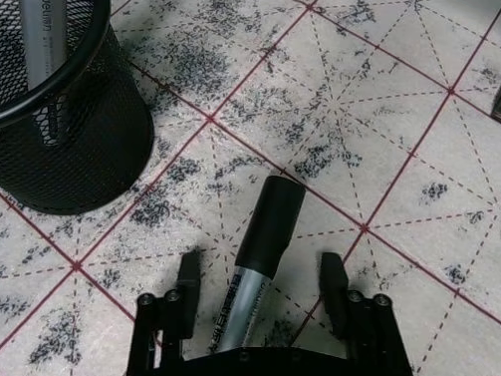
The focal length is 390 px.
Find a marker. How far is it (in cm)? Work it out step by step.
Pixel: (268, 235)
Endpoints: (236, 260), (274, 274)
Apparent span = sqrt((274 - 236)**2 + (274 - 260)**2) = 40 px
True span ~ 1.8 cm
Depth = focal length * true span / apparent span = 390 * 1.8 / 40 = 17.6 cm
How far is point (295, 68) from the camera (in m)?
0.228
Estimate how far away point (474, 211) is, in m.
0.194
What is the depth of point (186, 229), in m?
0.190
